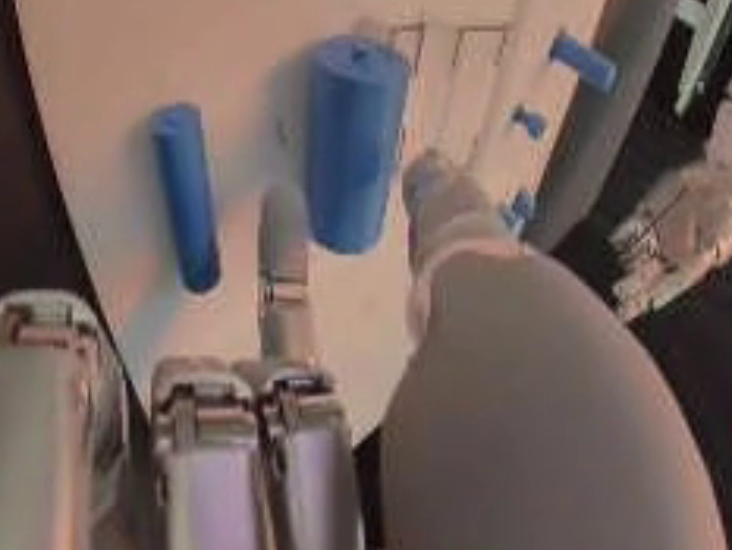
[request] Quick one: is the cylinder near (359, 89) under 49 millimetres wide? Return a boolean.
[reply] true
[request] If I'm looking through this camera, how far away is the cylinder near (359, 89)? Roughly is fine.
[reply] 12 centimetres
